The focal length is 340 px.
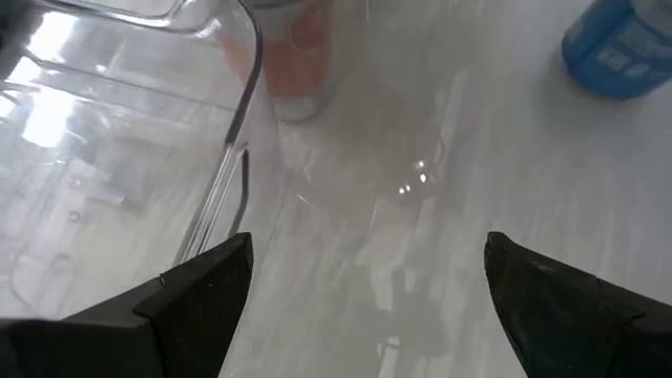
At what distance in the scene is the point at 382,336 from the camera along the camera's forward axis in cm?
19.1

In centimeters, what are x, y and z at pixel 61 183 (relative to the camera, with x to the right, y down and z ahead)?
(-17.8, -0.6, 21.6)

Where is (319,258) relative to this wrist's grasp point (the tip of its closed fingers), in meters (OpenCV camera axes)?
(-0.021, 0.021, 0.093)

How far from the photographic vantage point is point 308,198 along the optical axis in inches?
8.37

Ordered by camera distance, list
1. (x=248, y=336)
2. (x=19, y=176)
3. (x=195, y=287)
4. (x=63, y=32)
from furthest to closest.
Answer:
(x=63, y=32)
(x=19, y=176)
(x=248, y=336)
(x=195, y=287)

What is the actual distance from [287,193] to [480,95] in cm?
14.7

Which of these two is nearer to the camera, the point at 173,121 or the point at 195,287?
the point at 195,287

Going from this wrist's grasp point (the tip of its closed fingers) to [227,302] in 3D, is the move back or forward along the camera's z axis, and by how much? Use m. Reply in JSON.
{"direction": "back", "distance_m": 0.023}

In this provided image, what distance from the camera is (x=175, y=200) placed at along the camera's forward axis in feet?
0.697

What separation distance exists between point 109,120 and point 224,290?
204mm

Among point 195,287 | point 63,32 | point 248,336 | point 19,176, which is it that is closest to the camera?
point 195,287

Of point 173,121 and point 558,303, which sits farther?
point 173,121

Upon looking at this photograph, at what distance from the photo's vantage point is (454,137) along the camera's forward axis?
22.3 centimetres

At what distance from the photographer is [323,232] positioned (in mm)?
207

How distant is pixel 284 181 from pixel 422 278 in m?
0.103

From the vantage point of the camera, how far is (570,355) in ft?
0.230

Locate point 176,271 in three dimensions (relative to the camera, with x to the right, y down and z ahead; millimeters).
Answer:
(-37, 18, 78)

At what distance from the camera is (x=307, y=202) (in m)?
0.212

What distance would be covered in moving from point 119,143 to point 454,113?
0.733ft

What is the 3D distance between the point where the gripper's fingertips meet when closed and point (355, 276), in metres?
0.095

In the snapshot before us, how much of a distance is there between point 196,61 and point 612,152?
0.943 ft

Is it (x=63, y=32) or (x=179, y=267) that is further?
(x=63, y=32)

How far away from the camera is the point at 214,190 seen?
0.702 ft

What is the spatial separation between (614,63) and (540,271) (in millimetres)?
186

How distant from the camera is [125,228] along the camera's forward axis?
20.8 cm

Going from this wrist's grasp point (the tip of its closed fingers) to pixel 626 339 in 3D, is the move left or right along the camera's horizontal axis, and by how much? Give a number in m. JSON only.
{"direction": "right", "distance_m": 0.040}

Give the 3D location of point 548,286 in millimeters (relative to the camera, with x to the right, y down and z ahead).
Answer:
(47, 21, 75)
